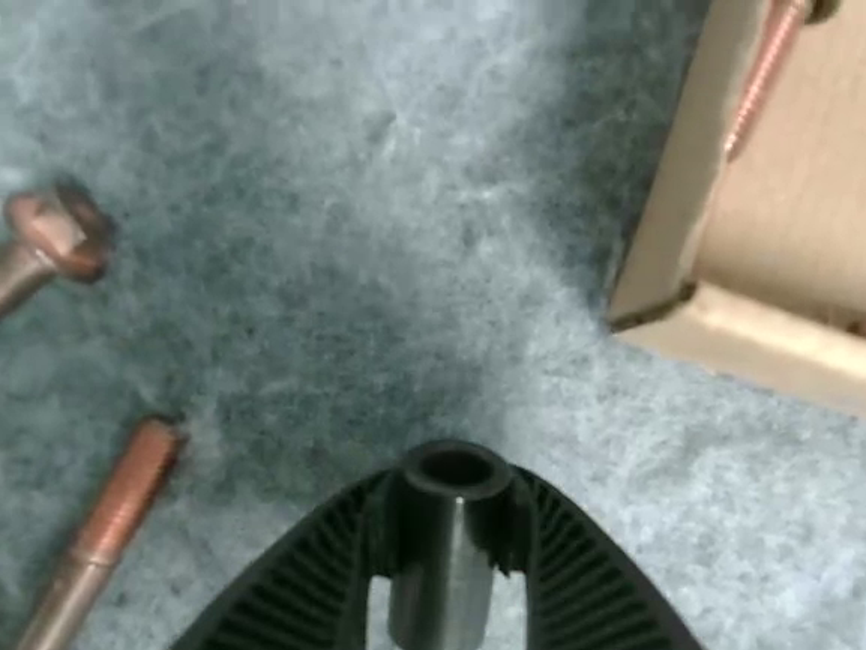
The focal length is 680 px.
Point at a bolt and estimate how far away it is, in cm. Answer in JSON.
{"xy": [59, 228], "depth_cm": 12.3}
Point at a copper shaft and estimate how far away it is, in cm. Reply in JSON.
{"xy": [135, 479], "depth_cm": 12.9}
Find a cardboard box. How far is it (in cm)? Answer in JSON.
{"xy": [760, 254], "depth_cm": 13.1}
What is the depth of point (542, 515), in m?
0.107
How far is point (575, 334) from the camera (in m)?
0.132
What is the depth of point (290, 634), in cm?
8.4
